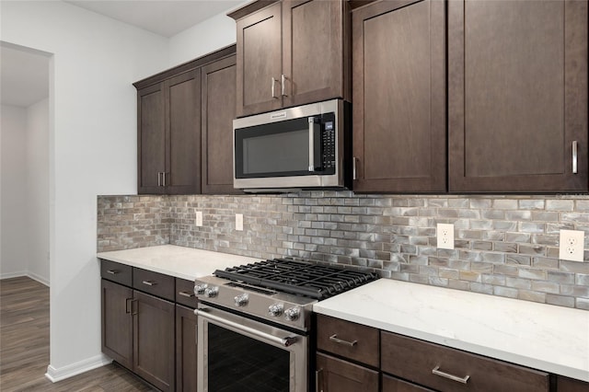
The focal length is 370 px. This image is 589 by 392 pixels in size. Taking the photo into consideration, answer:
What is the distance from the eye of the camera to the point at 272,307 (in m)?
1.69

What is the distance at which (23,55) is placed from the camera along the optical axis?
3.92 meters

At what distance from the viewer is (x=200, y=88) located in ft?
8.91

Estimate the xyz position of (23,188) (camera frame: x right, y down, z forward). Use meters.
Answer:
(-4.62, -0.13, 6.31)

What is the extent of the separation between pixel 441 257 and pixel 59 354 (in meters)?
2.87

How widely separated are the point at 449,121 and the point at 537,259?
71cm

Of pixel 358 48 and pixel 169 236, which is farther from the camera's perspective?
pixel 169 236

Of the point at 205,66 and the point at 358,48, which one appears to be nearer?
the point at 358,48

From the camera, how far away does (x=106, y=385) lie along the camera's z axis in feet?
9.00

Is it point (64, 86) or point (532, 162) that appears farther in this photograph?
point (64, 86)

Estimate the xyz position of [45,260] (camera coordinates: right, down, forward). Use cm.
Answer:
(-391, 102, 582)

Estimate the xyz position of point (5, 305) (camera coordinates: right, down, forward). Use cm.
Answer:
(-370, 140, 474)

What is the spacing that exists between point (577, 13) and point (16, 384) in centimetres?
397

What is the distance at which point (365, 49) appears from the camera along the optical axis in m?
1.80

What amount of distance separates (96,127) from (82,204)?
25.4 inches

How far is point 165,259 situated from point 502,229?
2235 millimetres

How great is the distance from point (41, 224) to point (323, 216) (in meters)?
5.50

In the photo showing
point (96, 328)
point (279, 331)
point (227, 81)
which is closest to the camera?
point (279, 331)

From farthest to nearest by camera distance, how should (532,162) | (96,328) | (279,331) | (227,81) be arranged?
(96,328) → (227,81) → (279,331) → (532,162)

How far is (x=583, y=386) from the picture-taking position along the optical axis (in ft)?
3.42

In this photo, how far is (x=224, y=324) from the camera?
6.34 feet

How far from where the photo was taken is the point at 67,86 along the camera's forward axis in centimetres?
289

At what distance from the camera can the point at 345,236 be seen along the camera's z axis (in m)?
2.23
